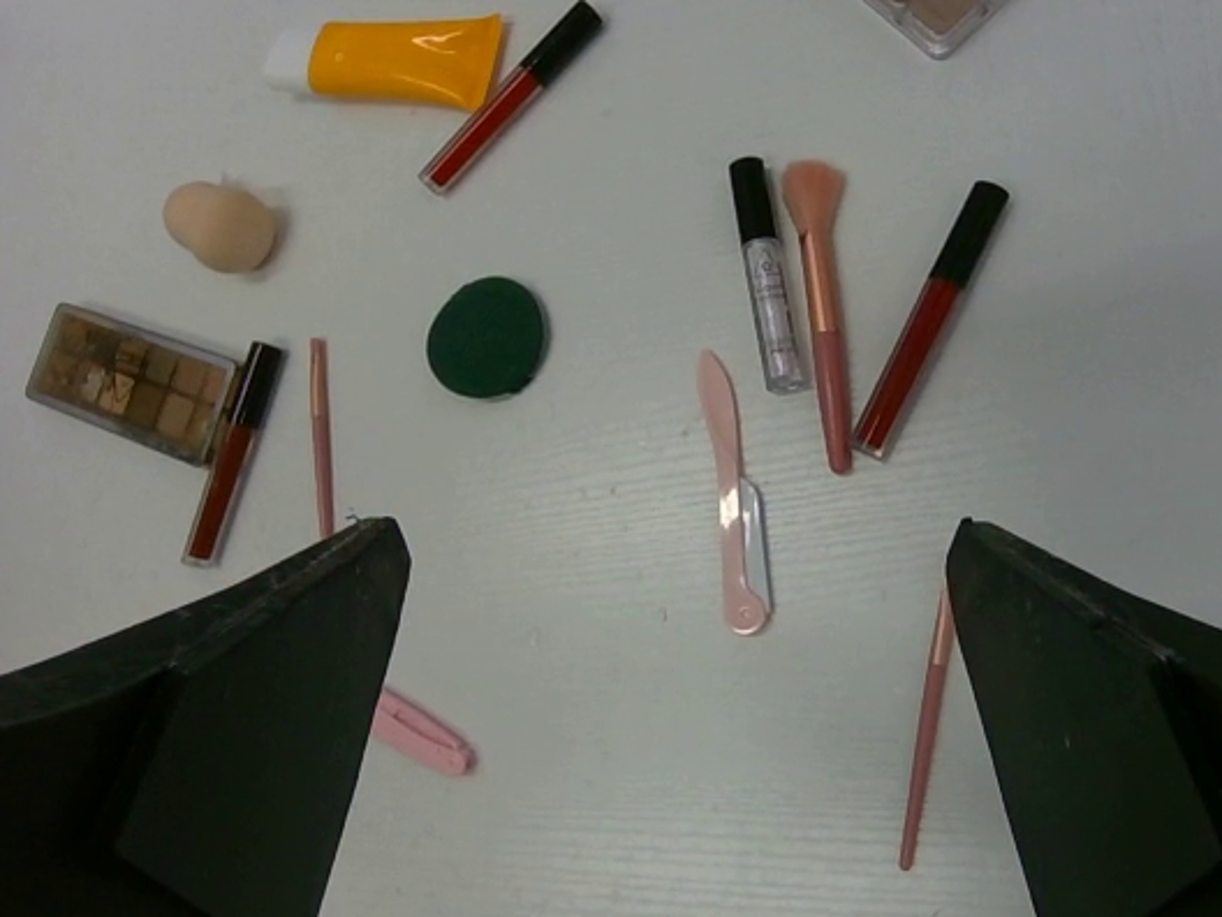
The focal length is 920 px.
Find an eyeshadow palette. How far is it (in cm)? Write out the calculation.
Location: (119, 378)
Endpoints: (116, 432), (149, 331)
Apparent size = sqrt((149 - 116)**2 + (432 - 331)**2) = 106 px
Physical size ~ 5.1 cm
Depth = focal length * physical size / apparent size = 920 * 5.1 / 106 = 44.3 cm
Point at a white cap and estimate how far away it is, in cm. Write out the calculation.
Location: (290, 56)
Endpoints: (286, 89), (293, 32)
Apparent size = sqrt((293 - 286)**2 + (89 - 32)**2) = 57 px
Physical size ~ 2.7 cm
Depth = focal length * physical size / apparent size = 920 * 2.7 / 57 = 43.6 cm
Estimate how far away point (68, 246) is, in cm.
47.5
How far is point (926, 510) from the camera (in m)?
0.311
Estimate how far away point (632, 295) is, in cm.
36.2
